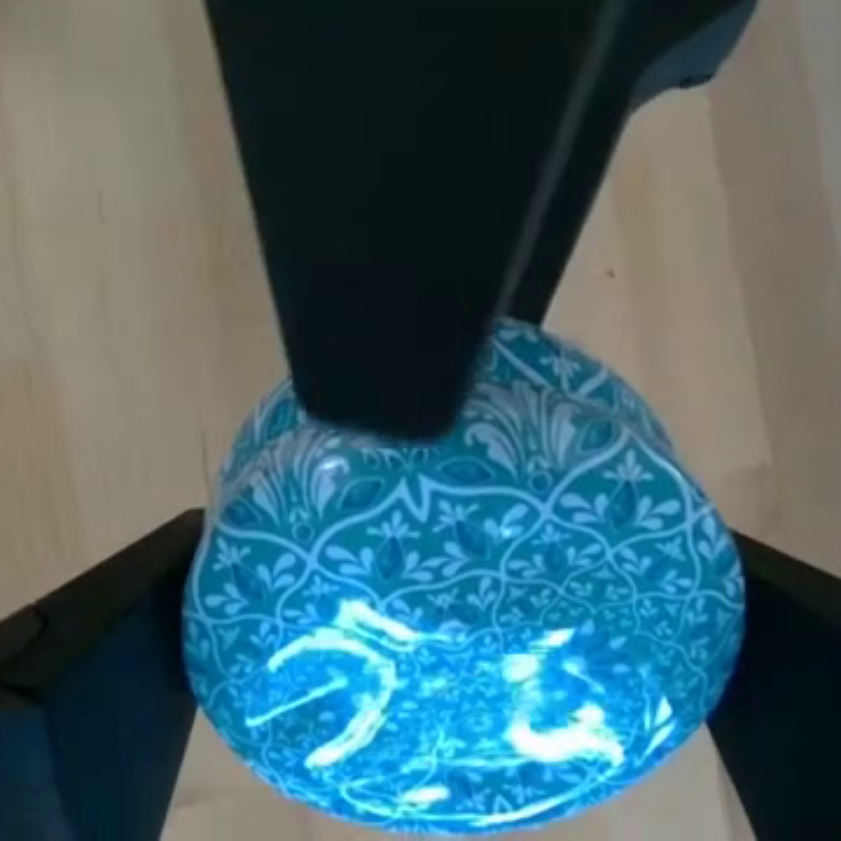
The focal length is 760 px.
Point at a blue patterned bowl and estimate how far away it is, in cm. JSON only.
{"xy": [466, 594], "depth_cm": 7.2}
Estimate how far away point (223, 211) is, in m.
0.224
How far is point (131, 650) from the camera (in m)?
0.074
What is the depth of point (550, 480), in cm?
7.1
